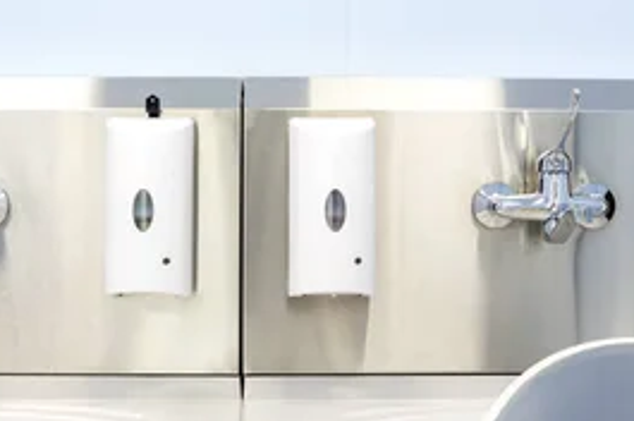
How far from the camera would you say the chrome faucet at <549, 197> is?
1.84 metres.
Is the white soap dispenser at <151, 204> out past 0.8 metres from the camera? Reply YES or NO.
YES.
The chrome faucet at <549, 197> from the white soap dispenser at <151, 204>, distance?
0.55 metres.
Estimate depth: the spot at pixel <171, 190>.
1.84 metres.
